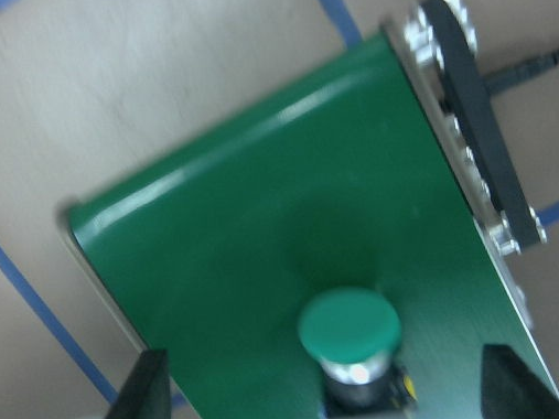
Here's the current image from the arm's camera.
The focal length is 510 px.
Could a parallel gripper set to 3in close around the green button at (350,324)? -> Yep.
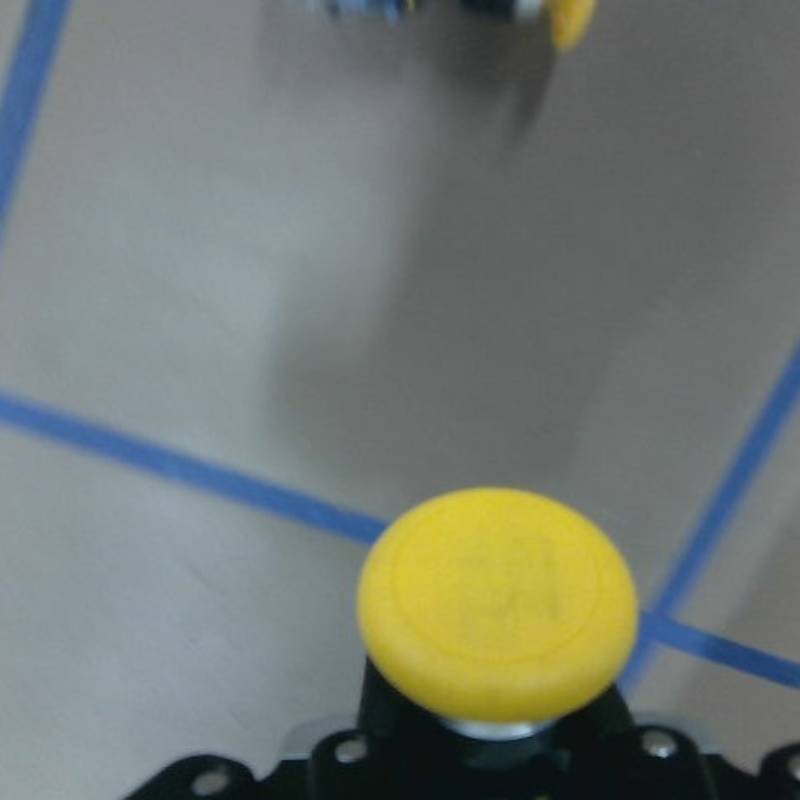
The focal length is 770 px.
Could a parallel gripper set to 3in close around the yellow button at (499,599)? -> Yep.
